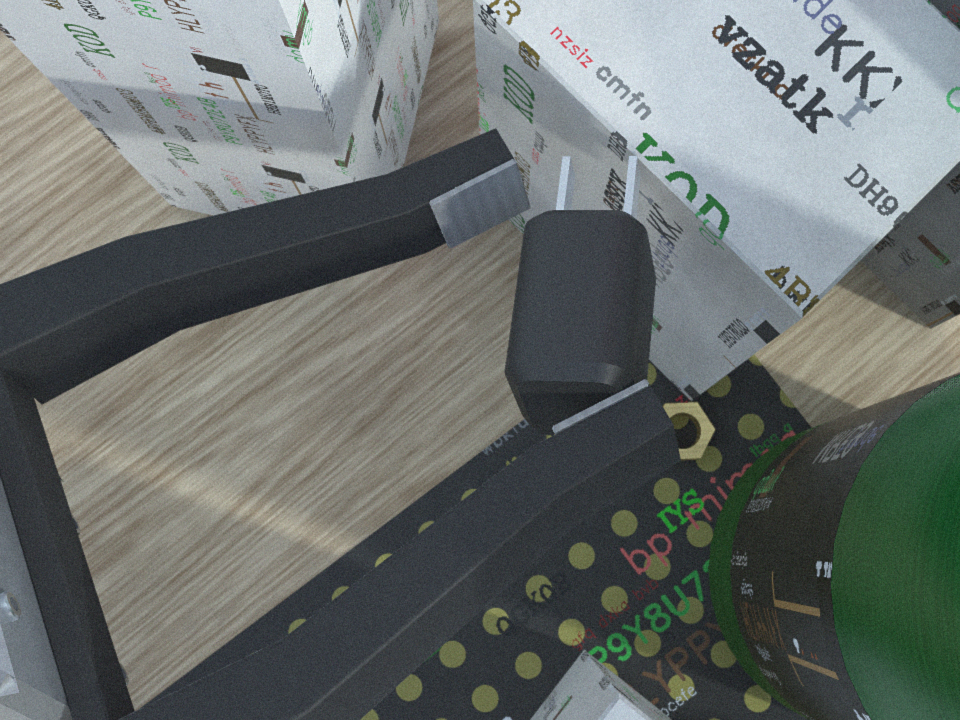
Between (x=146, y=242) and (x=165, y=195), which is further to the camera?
(x=165, y=195)

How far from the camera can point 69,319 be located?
10.66 inches

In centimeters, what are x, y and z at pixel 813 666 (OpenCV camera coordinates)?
(6.7, 6.2, 29.0)

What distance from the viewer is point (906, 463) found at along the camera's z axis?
9.15 inches

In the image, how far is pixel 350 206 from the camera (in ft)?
0.891

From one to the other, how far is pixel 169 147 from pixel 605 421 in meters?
0.161

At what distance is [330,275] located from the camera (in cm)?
28.1

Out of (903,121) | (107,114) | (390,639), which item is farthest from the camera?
(107,114)

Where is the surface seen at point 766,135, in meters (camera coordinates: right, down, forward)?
(0.054, -0.042, 0.270)

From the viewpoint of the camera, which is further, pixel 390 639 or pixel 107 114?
pixel 107 114

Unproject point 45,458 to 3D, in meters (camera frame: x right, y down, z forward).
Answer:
(-0.082, 0.019, 0.272)

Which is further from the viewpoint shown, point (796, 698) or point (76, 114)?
point (76, 114)

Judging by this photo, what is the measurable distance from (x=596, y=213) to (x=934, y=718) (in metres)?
0.100

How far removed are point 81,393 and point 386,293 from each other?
3.73 inches

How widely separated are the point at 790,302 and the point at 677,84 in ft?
0.152

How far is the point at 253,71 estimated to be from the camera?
0.271m

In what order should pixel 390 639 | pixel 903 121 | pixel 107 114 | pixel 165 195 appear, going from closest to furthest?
pixel 390 639, pixel 903 121, pixel 107 114, pixel 165 195

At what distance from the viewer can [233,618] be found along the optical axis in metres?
0.416

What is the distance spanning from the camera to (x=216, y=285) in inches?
10.87

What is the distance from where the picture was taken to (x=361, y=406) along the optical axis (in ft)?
1.388

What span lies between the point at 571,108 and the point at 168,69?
0.080 meters

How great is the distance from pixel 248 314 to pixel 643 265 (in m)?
0.201

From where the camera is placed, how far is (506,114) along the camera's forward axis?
32.7cm
